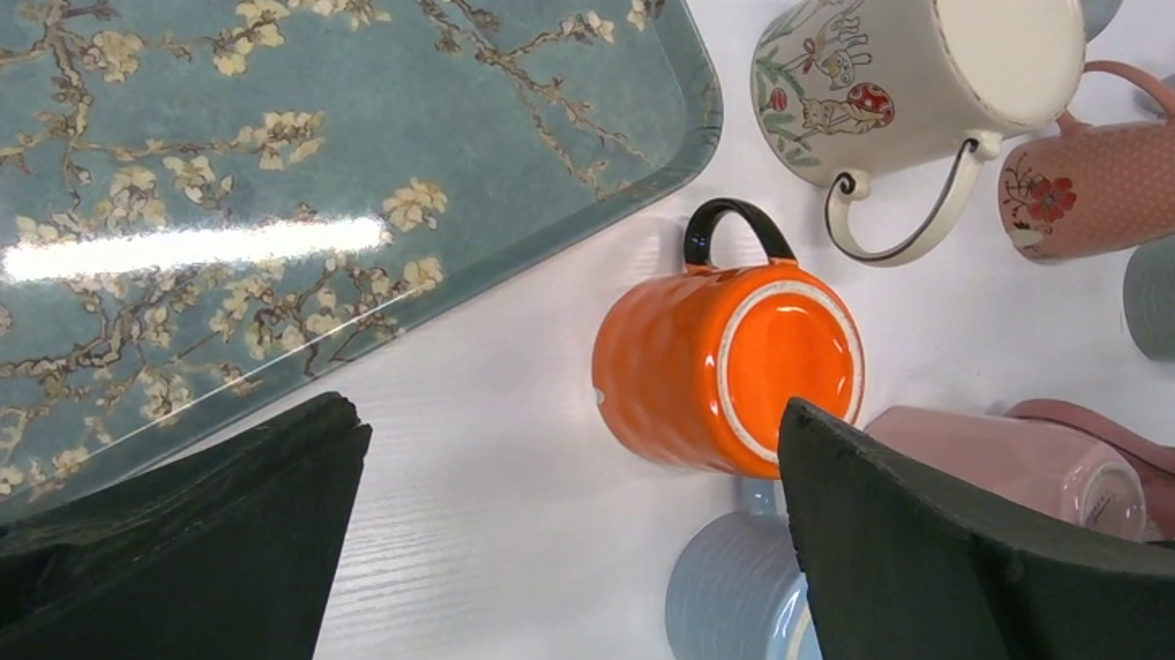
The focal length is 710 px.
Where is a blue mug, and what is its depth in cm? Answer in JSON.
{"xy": [739, 621], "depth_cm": 28.1}
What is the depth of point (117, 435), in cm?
24.1
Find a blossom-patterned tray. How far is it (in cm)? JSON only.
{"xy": [252, 135], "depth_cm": 26.2}
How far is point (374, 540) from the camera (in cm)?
28.0
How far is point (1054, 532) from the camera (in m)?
0.078
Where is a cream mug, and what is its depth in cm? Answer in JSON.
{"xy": [921, 62], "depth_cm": 28.1}
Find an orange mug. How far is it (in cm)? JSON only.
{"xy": [724, 341], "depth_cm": 25.4}
